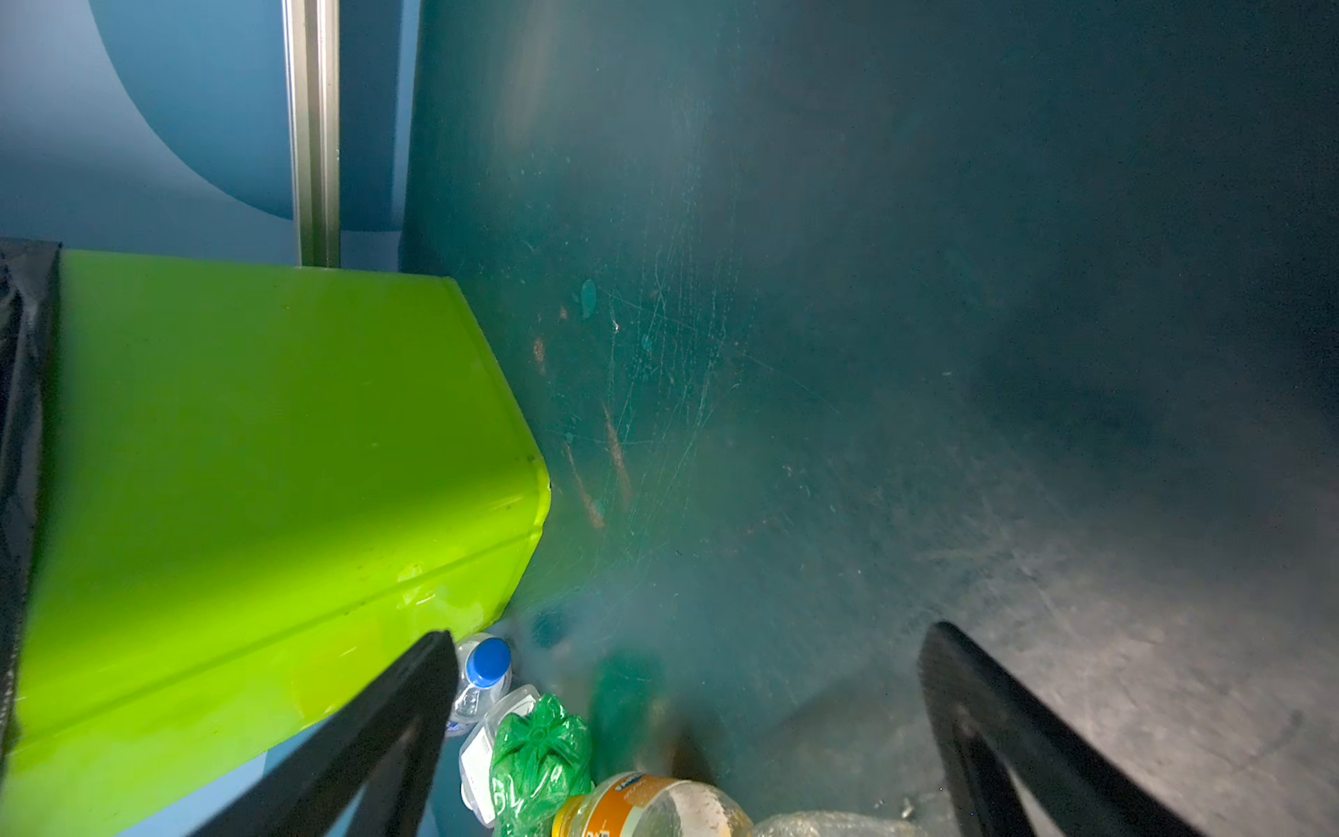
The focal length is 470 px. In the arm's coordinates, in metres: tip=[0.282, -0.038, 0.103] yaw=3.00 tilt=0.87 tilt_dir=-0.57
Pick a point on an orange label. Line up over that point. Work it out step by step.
Orange label: at (616, 803)
Where the gripper would land: (867, 515)
Error right in the picture: about -0.099 m
Error up in the picture: about -0.158 m
Picture right, in the arm's axes = (cos(yaw), sin(yaw)) = (cos(3.00), sin(3.00)) = (-0.990, 0.141)
Picture up, in the arm's axes = (-sin(yaw), cos(yaw)) = (-0.141, -0.990)
Move = error right * picture right + error up * picture up = -0.099 * (-0.990, 0.141) + (-0.158) * (-0.141, -0.990) = (0.120, 0.142) m
New position = tip + move = (0.282, -0.038) + (0.120, 0.142) = (0.402, 0.104) m
Distance to move = sqrt(0.120^2 + 0.142^2) = 0.186 m
Lined up already (within 0.02 m)? 0.186 >= 0.02, so no
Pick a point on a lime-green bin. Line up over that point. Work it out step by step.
Lime-green bin: at (295, 478)
Where the gripper would land: (867, 515)
Error right in the picture: about -0.235 m
Error up in the picture: about -0.014 m, after correcting for the viewing angle (in raw pixels, the point is above the landing spot)
Picture right, in the arm's axes = (cos(yaw), sin(yaw)) = (cos(3.00), sin(3.00)) = (-0.990, 0.141)
Picture up, in the arm's axes = (-sin(yaw), cos(yaw)) = (-0.141, -0.990)
Move = error right * picture right + error up * picture up = -0.235 * (-0.990, 0.141) + (-0.014) * (-0.141, -0.990) = (0.235, -0.019) m
New position = tip + move = (0.282, -0.038) + (0.235, -0.019) = (0.517, -0.057) m
Distance to move = sqrt(0.235^2 + (-0.019)^2) = 0.236 m
Lined up already (within 0.02 m)? 0.236 >= 0.02, so no
